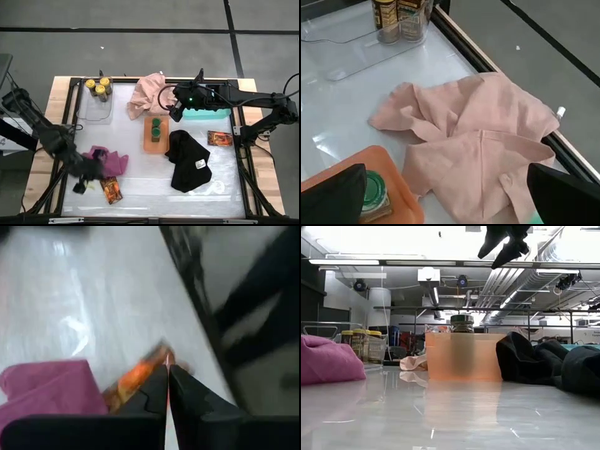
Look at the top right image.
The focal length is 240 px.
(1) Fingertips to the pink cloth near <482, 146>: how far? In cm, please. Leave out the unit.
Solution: 29.6
